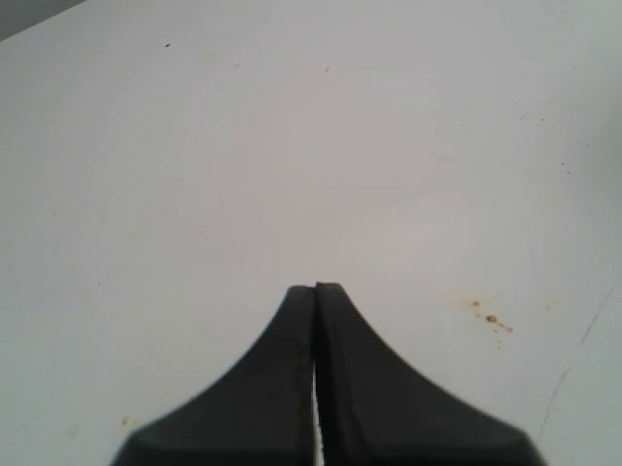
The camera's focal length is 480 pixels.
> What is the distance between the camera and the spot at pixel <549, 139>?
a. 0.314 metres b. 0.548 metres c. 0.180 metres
a.
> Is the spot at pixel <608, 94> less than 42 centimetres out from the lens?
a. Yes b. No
a.
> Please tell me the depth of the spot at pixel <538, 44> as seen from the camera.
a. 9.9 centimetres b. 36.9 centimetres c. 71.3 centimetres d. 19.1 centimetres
b.
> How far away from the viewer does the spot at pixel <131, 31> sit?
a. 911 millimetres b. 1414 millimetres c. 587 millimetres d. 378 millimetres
c.
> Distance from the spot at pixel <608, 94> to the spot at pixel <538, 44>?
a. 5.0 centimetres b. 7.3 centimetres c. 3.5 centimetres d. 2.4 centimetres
b.
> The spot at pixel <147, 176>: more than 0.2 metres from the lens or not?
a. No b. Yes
b.
